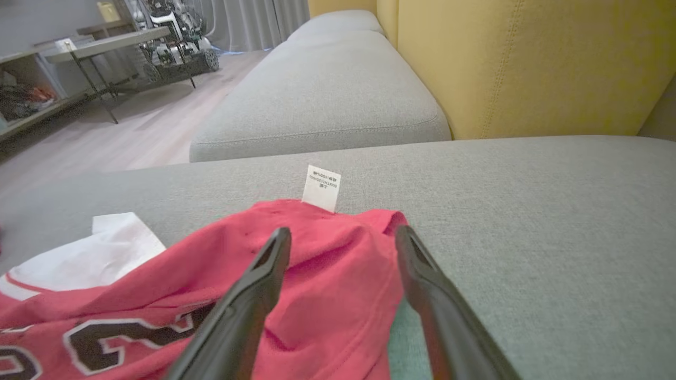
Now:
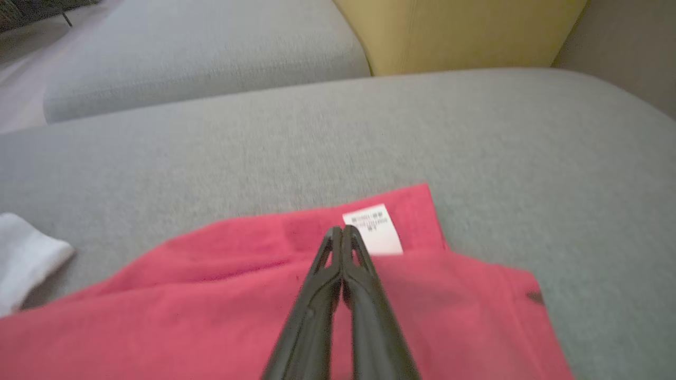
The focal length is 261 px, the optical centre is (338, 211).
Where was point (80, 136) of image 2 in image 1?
[236, 172]
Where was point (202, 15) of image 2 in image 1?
[314, 88]
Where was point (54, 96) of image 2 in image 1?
[201, 141]
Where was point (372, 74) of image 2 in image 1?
[452, 136]
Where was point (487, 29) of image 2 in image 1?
[569, 101]
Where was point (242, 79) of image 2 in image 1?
[343, 137]
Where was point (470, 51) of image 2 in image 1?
[551, 120]
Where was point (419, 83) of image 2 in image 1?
[506, 147]
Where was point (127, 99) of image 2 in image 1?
[254, 148]
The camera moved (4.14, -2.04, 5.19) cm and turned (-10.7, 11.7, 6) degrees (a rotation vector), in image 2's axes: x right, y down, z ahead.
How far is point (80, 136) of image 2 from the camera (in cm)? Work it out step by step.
In image 1: (236, 172)
Lens distortion: too large to triangulate
Estimated depth ~ 23.8 cm
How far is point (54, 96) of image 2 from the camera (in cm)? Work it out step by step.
In image 1: (201, 141)
Lens distortion: too large to triangulate
Estimated depth ~ 38.3 cm
